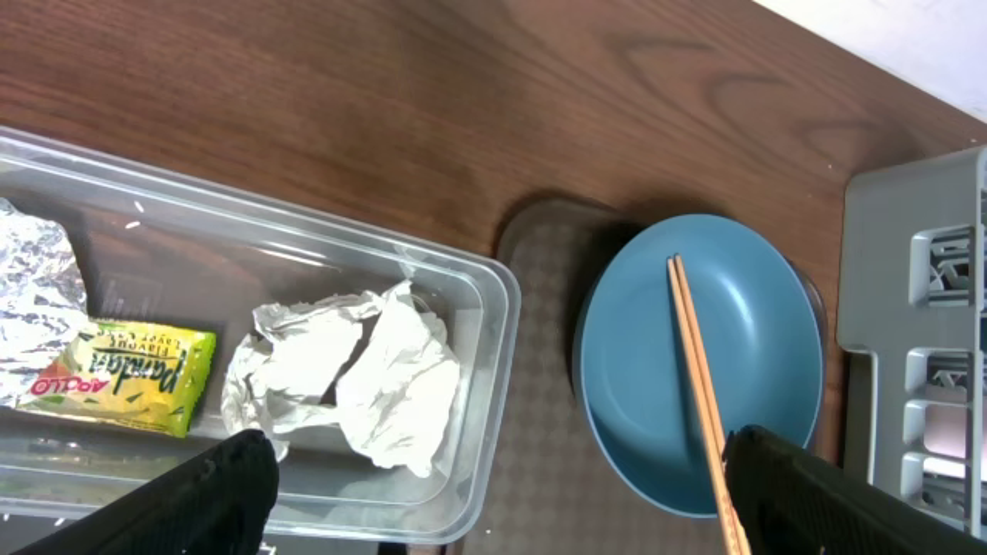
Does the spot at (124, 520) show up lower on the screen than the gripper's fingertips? Yes.
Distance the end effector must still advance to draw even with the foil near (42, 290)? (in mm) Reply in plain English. About 149mm.
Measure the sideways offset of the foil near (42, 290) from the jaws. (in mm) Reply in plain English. Estimate: 228mm left.
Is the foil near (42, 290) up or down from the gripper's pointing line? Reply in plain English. You'd move down.
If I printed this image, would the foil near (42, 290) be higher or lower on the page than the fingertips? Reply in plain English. The foil near (42, 290) is higher in the image.
